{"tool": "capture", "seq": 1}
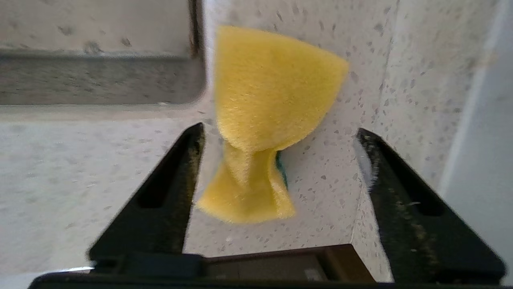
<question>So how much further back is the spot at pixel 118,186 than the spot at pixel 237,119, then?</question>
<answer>around 2.7 cm</answer>
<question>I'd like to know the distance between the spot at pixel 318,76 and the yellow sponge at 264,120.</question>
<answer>around 3.8 cm</answer>
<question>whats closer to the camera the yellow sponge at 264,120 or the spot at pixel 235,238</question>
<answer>the yellow sponge at 264,120</answer>
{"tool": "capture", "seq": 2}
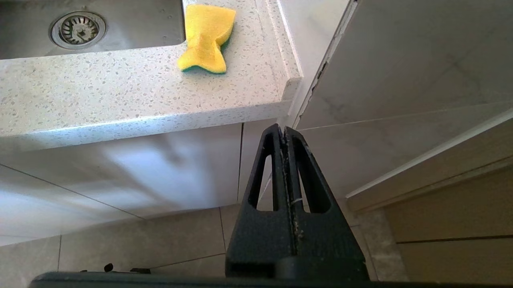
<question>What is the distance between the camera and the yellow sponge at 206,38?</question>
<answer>around 31.0 cm</answer>
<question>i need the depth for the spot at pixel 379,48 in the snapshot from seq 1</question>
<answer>around 15.3 cm</answer>
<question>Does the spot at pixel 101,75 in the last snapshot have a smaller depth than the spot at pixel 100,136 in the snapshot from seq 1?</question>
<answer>no</answer>
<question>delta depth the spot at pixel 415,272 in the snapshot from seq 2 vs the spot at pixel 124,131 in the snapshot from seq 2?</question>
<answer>around 85.5 cm</answer>
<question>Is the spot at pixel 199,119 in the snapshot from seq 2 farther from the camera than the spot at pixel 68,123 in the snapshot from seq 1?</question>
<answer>yes</answer>
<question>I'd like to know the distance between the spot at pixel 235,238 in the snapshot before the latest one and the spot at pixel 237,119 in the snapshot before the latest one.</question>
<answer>around 10.0 cm</answer>
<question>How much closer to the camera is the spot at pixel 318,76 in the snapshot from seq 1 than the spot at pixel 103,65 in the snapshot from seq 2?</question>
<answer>17.7 cm</answer>
